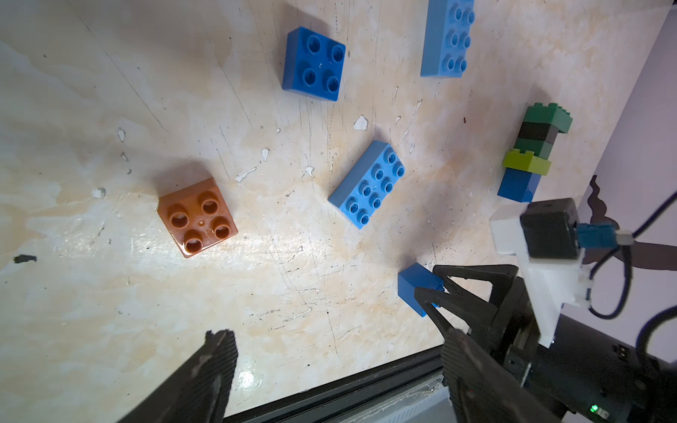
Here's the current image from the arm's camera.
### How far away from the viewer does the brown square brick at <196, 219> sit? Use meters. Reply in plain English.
Along the camera's viewing axis, the brown square brick at <196, 219> is 0.139m out.

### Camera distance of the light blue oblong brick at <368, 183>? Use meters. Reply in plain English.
From the viewpoint of this photo, the light blue oblong brick at <368, 183> is 0.198m away.

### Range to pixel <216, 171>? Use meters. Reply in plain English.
The photo places pixel <216, 171> at a depth of 0.154m.

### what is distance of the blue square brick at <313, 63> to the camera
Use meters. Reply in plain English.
The distance between the lens and the blue square brick at <313, 63> is 0.145m.

